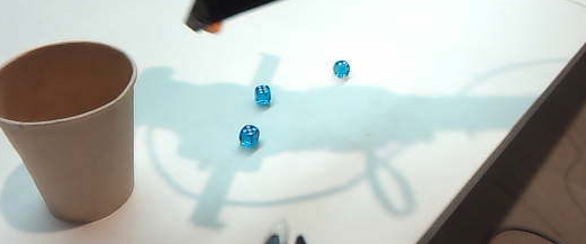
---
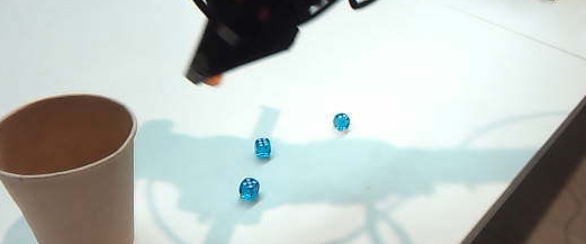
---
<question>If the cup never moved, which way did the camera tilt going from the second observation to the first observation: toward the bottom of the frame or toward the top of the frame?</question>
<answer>toward the bottom of the frame</answer>
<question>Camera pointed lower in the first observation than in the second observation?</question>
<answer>yes</answer>
